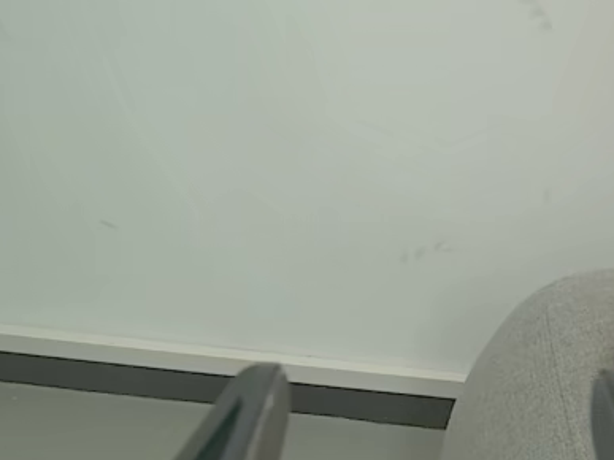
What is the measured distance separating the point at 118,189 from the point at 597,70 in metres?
0.435

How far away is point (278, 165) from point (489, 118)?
190mm

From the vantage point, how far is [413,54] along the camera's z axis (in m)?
0.651

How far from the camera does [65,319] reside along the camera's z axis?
32.45 inches

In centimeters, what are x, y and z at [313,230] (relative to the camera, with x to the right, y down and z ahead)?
(0.6, 0.1, 73.6)

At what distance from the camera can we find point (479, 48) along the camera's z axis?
0.638 m

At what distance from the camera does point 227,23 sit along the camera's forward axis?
0.668 meters

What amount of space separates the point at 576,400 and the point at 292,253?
0.432 metres

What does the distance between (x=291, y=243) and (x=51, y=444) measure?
0.310 m

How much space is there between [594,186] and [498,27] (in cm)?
16.2

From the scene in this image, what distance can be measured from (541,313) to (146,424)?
0.514 m

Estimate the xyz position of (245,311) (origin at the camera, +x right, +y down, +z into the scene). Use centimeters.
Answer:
(-6.1, 8.2, 78.8)

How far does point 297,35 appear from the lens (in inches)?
26.12

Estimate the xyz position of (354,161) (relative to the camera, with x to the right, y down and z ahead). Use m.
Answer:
(0.042, -0.060, 0.700)

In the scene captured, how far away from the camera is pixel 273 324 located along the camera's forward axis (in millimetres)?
789

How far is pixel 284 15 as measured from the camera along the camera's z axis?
2.158 ft

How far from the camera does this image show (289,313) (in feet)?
2.556

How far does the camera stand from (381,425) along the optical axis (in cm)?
81.5
